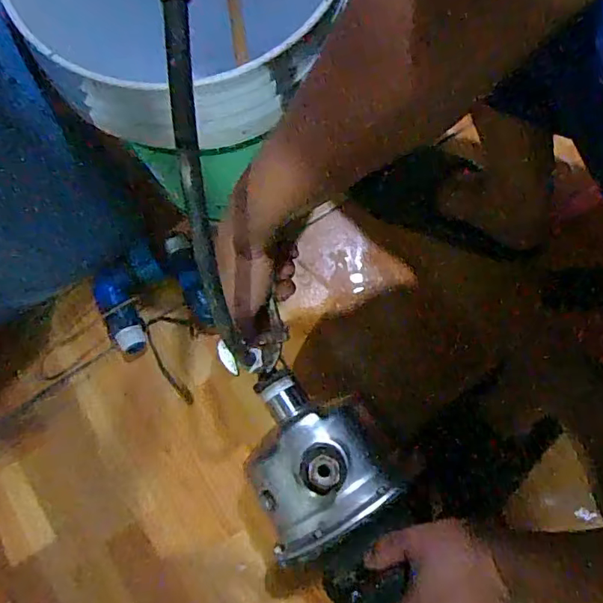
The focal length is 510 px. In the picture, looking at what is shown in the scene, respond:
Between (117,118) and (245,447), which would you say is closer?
(117,118)

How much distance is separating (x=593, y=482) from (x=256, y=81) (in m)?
0.40

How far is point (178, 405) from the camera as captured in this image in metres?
0.64

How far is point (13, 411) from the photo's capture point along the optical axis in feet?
2.12

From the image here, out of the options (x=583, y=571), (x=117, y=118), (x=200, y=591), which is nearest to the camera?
(x=583, y=571)

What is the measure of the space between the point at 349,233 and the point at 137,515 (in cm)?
44.3

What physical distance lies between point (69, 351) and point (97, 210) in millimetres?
184

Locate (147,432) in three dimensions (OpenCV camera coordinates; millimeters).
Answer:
(-191, 163, 634)

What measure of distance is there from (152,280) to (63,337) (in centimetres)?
13.2

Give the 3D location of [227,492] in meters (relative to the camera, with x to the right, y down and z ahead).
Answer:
(-0.088, 0.228, 0.608)

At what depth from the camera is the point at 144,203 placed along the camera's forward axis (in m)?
0.63

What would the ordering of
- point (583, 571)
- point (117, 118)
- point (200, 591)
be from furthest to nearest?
1. point (200, 591)
2. point (117, 118)
3. point (583, 571)

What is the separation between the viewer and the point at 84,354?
648 mm

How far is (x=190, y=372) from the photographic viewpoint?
2.126ft

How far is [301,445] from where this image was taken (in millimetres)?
461

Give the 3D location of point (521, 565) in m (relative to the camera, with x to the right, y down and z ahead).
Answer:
(0.150, 0.180, 0.347)

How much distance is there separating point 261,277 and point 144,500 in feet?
1.20

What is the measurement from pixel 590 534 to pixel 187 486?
0.43 m

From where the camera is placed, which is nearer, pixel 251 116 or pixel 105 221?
pixel 251 116

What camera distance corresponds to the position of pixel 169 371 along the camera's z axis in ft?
2.13

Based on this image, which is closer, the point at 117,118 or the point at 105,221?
the point at 117,118

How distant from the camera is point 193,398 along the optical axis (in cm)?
64.2

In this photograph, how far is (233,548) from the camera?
0.61 m
